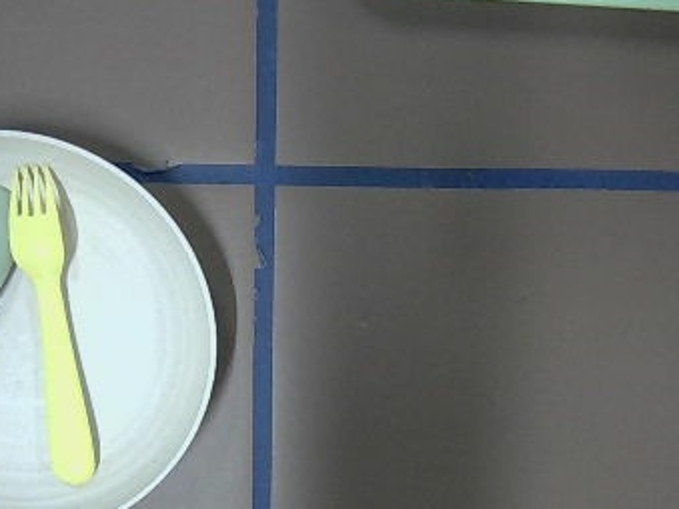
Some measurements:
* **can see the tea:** No
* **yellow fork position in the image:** [57, 353]
